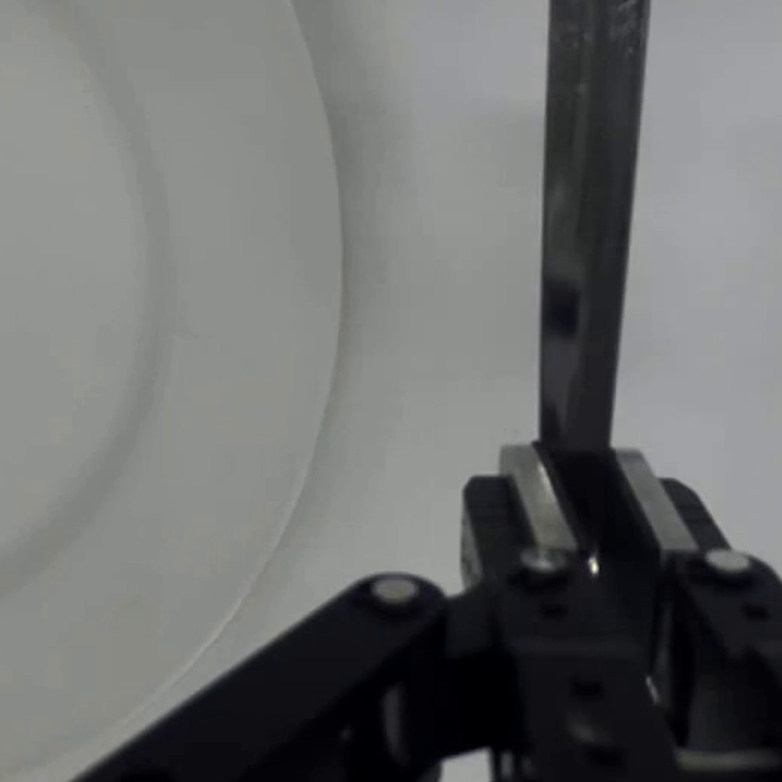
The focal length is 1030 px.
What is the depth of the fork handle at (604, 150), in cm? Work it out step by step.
True span ≈ 1.4 cm
Edges: (544, 148), (638, 152)
Span in pixels = √((638 − 544)² + (152 − 148)²) = 94 px
Depth = focal length × true span / span in pixels = 1030 × 1.4 / 94 = 15.3 cm
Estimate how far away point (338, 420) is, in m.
0.233
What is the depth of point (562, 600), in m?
0.118
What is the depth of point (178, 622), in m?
0.226
